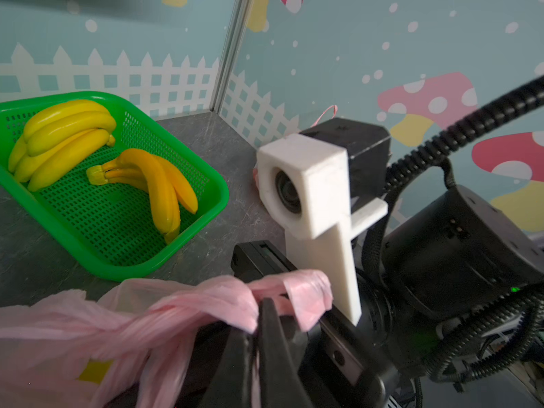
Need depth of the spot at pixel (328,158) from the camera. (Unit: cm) 7.8cm
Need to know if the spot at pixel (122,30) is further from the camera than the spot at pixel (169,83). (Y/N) N
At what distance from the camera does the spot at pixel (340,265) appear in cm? 10.3cm
